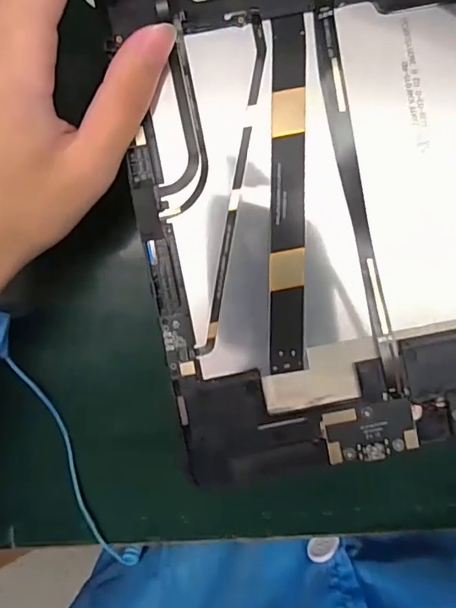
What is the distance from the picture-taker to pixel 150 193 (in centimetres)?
19.7

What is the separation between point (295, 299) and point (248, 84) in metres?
0.089

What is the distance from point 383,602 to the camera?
0.269 m

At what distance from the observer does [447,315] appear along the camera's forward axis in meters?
0.208

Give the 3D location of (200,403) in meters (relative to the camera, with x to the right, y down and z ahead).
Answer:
(-0.011, 0.039, 0.208)

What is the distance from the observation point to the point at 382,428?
20.9 centimetres

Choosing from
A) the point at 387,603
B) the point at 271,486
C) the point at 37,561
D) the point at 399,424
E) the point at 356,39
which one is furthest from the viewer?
the point at 37,561

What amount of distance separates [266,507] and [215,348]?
0.447 feet

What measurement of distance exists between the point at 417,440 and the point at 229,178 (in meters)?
0.130

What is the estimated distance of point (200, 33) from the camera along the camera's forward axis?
18.9 cm

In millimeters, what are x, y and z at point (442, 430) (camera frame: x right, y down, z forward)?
(88, 50, 211)

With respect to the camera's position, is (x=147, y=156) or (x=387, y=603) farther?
(x=387, y=603)

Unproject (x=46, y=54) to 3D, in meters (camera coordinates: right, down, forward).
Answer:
(-0.062, -0.085, 0.160)

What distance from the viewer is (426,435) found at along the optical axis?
211 millimetres

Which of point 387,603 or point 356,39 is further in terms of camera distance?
point 387,603

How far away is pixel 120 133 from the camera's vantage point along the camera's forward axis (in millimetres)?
184

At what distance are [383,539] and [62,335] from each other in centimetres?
22.4

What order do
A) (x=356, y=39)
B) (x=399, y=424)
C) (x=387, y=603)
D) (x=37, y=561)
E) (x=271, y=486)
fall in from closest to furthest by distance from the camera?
(x=356, y=39)
(x=399, y=424)
(x=387, y=603)
(x=271, y=486)
(x=37, y=561)

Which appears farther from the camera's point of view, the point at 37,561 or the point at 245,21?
the point at 37,561

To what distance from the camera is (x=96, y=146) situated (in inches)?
7.13

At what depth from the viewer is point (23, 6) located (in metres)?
0.150

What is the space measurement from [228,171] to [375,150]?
2.34 inches

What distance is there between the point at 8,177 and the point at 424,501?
0.280 metres
